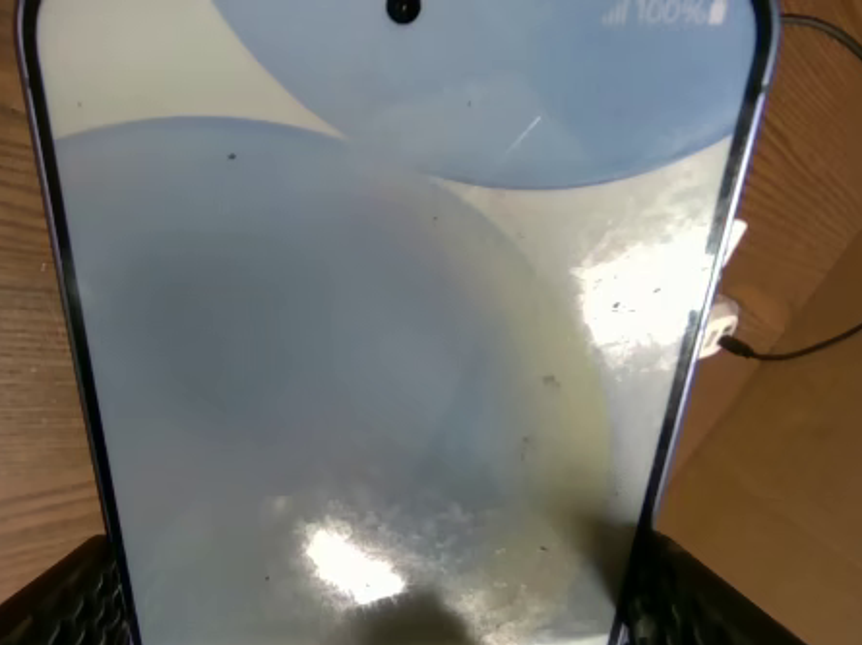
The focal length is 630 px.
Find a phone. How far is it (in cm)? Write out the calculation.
Pixel: (392, 194)
Edge pixels: (72, 348), (694, 348)
Size in pixels = 694 - 72 = 622 px
True size ≈ 7.5 cm
Depth = focal length · true size / size in pixels = 630 · 7.5 / 622 = 7.6 cm
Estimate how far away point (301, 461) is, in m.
0.083
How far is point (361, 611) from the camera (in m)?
0.093
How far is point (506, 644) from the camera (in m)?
0.095
